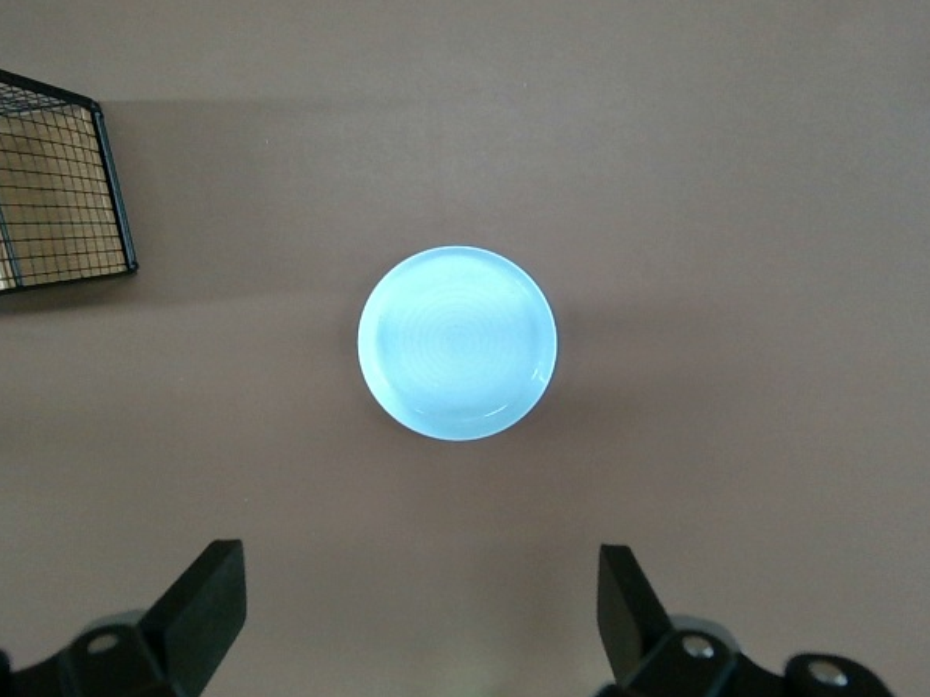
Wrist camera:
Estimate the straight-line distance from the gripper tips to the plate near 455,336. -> 41.6 centimeters.
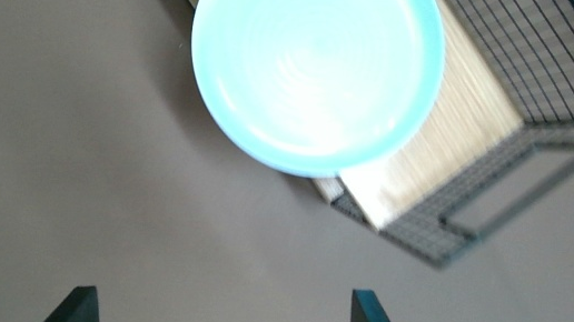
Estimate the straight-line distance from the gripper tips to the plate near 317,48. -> 19.7 centimeters.
